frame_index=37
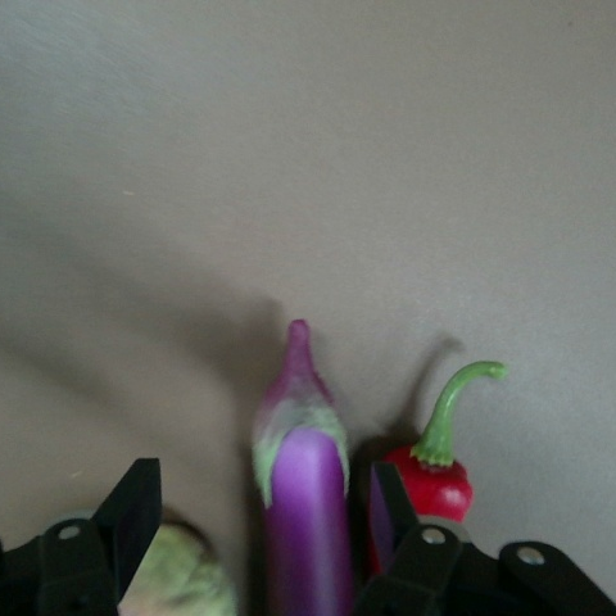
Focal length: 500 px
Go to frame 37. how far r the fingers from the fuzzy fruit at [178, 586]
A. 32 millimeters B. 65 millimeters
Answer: B.
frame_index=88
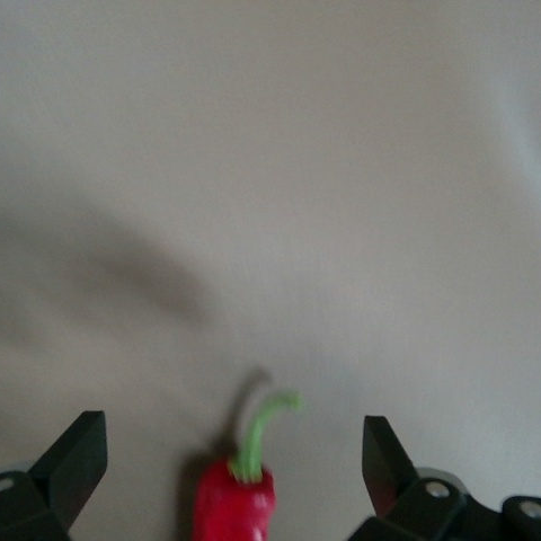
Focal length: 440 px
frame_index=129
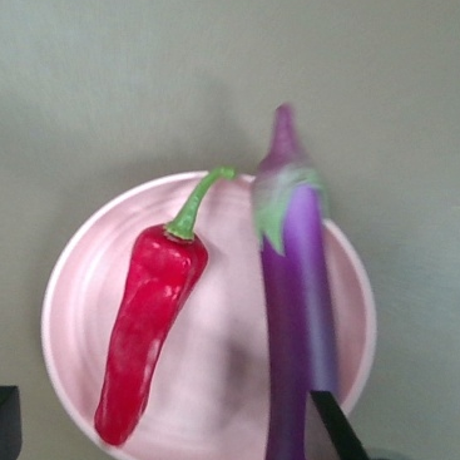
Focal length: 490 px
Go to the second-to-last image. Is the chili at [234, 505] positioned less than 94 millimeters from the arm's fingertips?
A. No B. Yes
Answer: B.
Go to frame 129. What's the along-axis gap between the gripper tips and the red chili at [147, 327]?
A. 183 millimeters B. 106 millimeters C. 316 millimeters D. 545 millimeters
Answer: B.
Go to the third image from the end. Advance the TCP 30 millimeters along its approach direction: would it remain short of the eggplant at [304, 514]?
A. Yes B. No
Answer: B.
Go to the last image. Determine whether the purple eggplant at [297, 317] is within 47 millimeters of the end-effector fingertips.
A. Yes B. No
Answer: B.
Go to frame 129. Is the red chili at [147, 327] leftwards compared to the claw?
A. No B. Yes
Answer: B.
